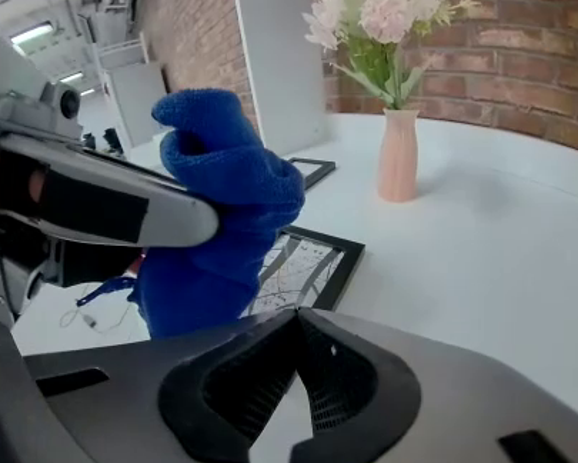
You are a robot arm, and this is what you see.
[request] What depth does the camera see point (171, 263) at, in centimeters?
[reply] 10 cm or so.
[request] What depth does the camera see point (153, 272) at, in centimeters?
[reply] 9 cm or so.
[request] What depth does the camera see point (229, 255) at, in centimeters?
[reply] 10 cm or so.
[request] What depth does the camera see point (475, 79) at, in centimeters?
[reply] 30 cm or so.
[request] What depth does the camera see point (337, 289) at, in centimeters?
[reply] 18 cm or so.
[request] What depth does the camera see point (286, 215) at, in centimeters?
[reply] 10 cm or so.
